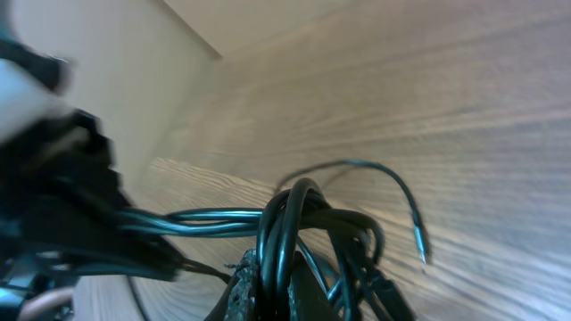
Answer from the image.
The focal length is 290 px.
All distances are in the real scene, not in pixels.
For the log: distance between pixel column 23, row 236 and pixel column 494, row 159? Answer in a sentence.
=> It comes to 0.308 m.
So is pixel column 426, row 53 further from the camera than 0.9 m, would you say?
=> No
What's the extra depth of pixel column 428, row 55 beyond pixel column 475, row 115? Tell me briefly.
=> 0.076 m more distance.
